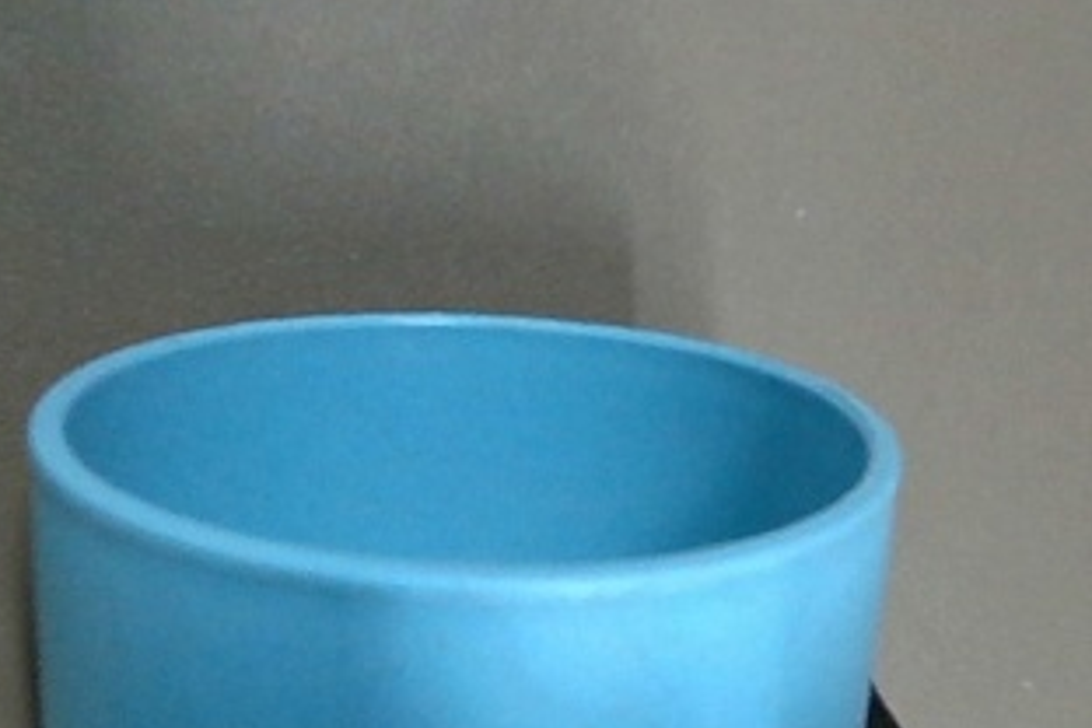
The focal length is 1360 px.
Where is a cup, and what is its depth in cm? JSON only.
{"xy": [463, 628], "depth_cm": 9.2}
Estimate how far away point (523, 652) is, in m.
0.092
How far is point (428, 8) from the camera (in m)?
0.171
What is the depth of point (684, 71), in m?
0.180
